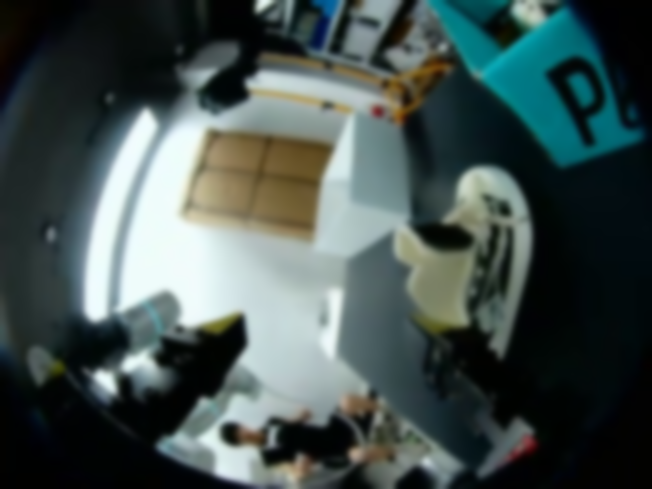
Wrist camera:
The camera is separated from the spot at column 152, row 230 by 1.37 m.
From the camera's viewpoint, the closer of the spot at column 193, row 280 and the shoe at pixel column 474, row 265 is the shoe at pixel column 474, row 265.
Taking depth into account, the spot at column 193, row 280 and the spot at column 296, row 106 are 1.82 m apart.
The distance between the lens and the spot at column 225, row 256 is 1.48 m.
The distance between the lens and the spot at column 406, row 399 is 0.29 m.
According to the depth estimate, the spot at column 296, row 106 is 1.81 m from the camera.
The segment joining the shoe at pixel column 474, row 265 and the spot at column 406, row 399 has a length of 0.30 m.
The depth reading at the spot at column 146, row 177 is 1.43 m.
